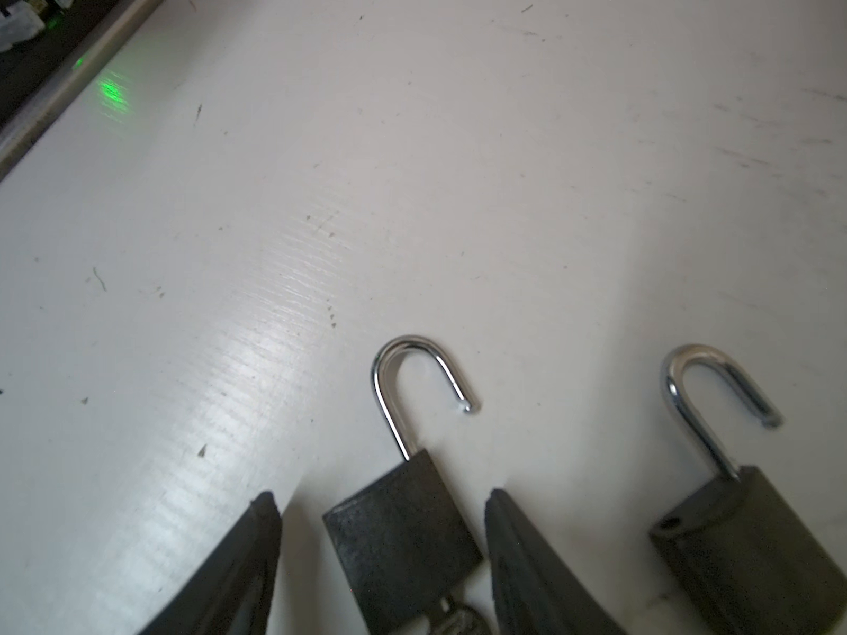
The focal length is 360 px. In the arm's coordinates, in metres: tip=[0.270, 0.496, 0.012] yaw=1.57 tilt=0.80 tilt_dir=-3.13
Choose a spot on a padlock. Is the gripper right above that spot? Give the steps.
Padlock: pixel (763, 583)
Going straight down, the gripper lands at: (378, 511)
Gap right in the picture ≈ 0.089 m
Gap up in the picture ≈ -0.014 m
Picture right, in the arm's axes = (cos(yaw), sin(yaw)) = (cos(1.57), sin(1.57)) = (0.001, 1.000)
Picture up, in the arm's axes = (-sin(yaw), cos(yaw)) = (-1.000, 0.001)
Move = gap right * picture right + gap up * picture up = 0.089 * (0.001, 1.000) + (-0.014) * (-1.000, 0.001) = (0.014, 0.089) m
New position = tip + move = (0.270, 0.496) + (0.014, 0.089) = (0.284, 0.585) m
Distance to move = sqrt(0.014^2 + 0.089^2) = 0.090 m
Lined up (within 0.02 m)? 0.090 >= 0.02, so no
